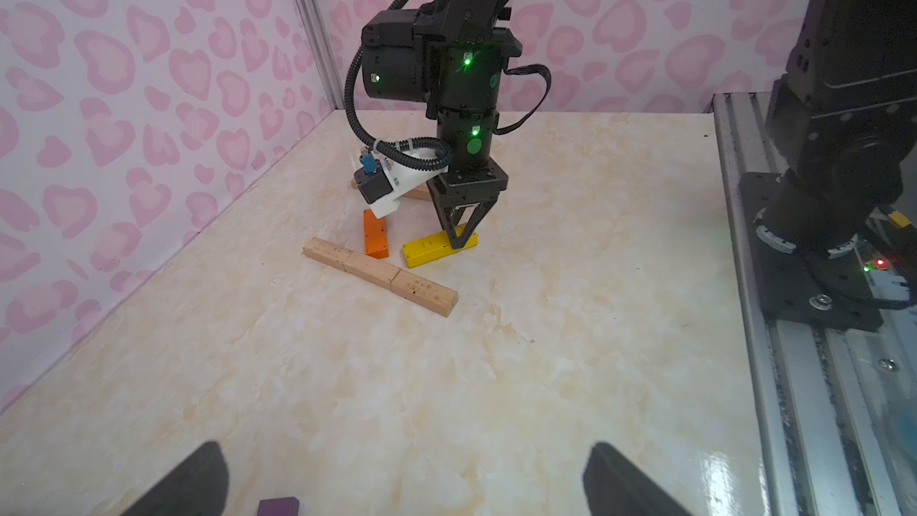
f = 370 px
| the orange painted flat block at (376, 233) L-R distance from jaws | Left: 38 millimeters. |
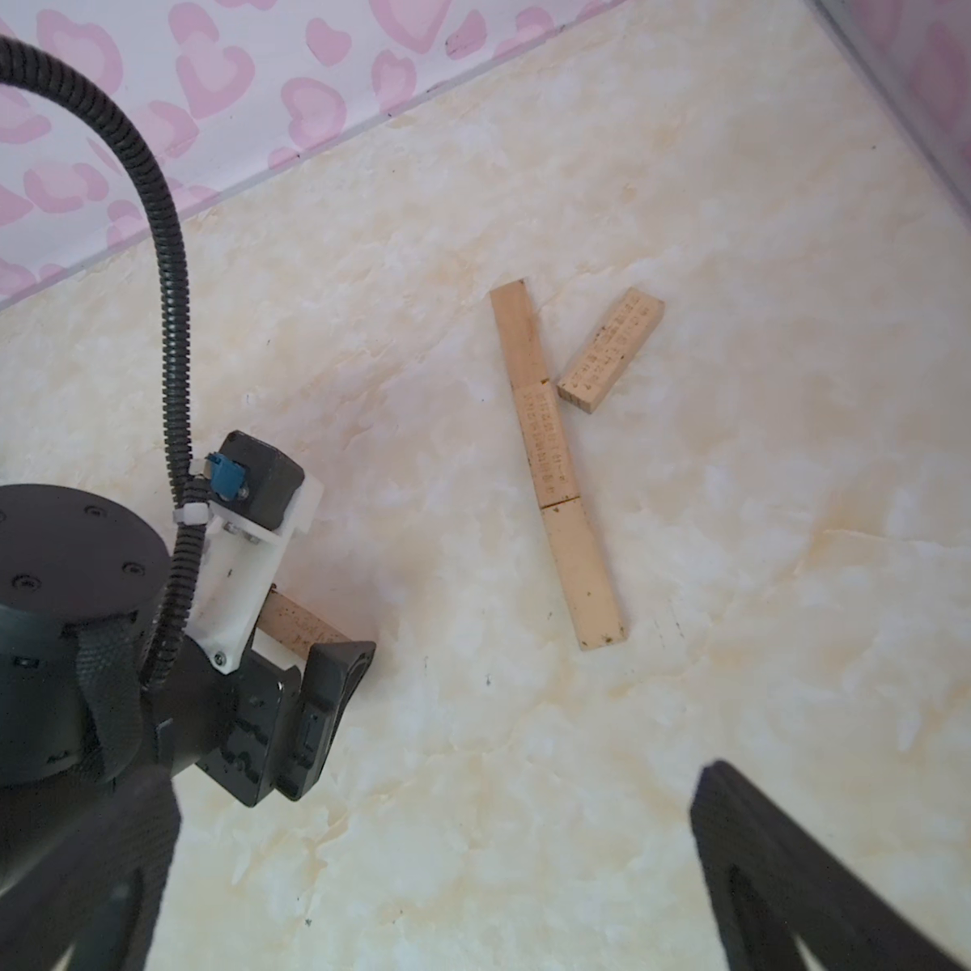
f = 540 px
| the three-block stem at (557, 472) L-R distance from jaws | Right: 76 millimeters. |
